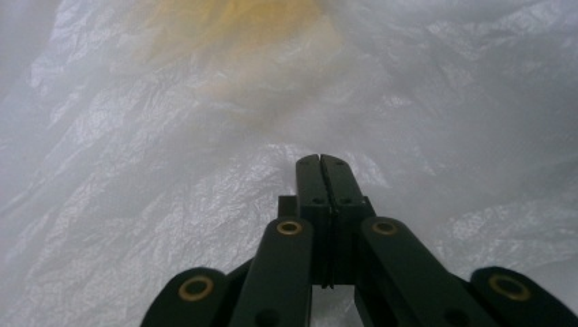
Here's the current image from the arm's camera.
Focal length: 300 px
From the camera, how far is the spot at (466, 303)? About 2.0in
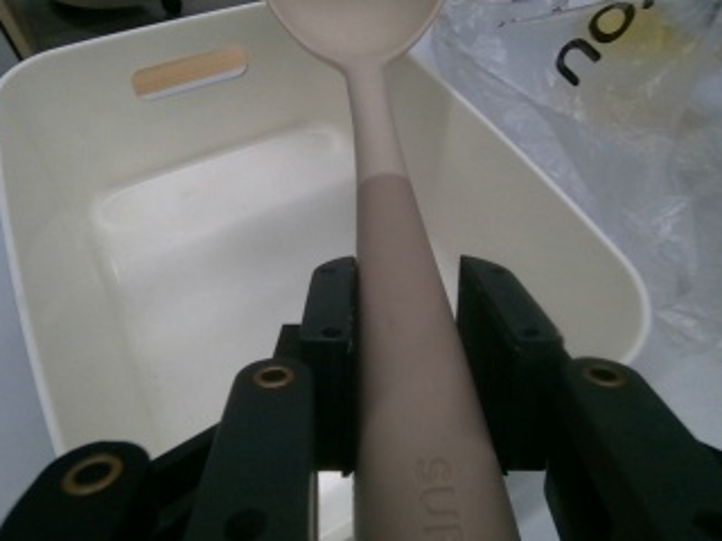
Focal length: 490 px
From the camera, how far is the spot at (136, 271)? About 11.3in
